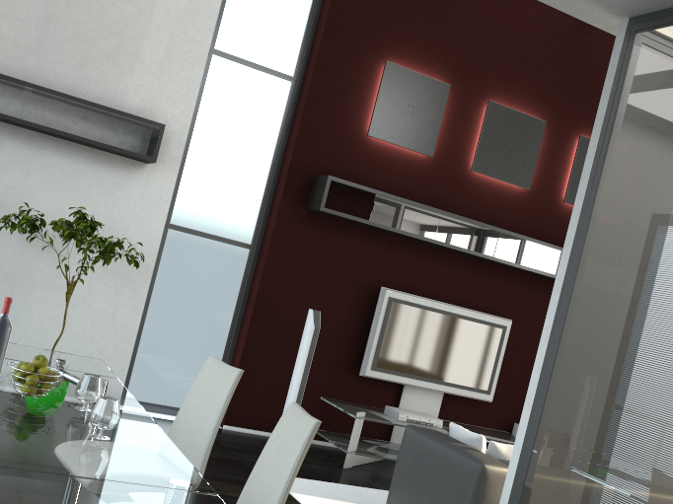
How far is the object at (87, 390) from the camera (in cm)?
324.4
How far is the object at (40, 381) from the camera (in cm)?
321.9
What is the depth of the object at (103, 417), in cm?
288.2
